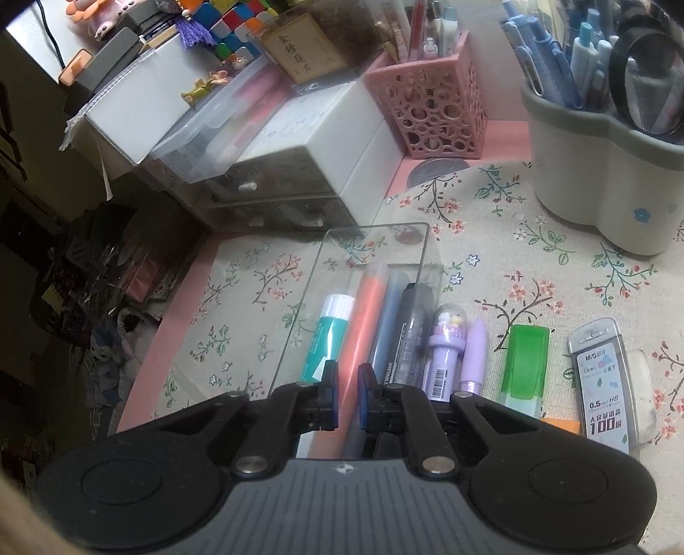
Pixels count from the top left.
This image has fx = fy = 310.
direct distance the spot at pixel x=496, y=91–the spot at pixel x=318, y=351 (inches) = 10.9
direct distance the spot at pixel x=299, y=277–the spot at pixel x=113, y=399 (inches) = 26.0
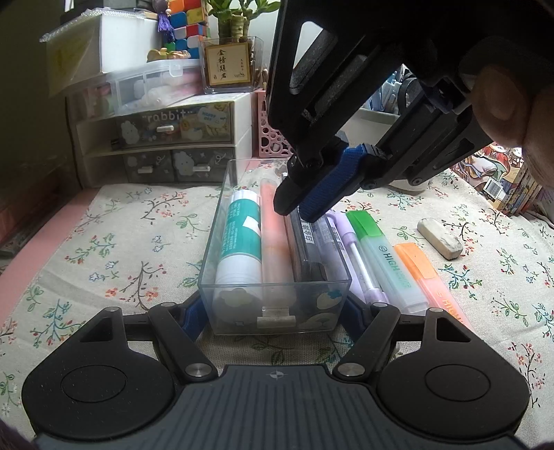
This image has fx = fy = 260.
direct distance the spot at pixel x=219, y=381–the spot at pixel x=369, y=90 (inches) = 3.7
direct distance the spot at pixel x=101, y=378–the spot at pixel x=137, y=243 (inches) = 6.8
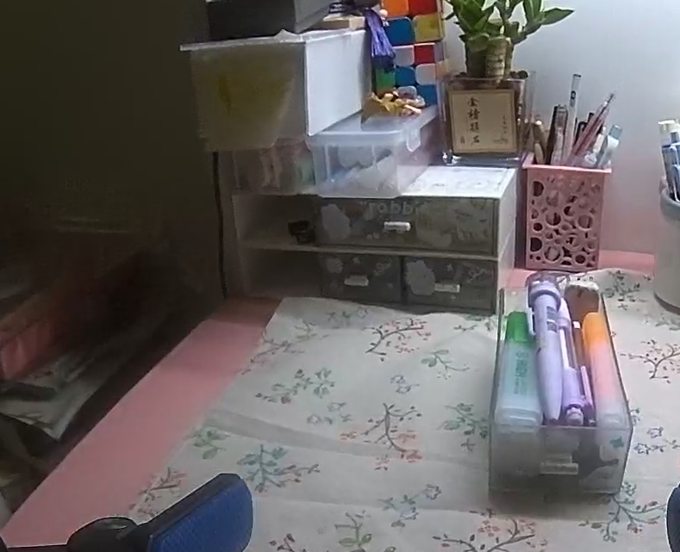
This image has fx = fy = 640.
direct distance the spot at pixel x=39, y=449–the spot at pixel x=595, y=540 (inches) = 21.1
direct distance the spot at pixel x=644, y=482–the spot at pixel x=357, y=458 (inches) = 6.4
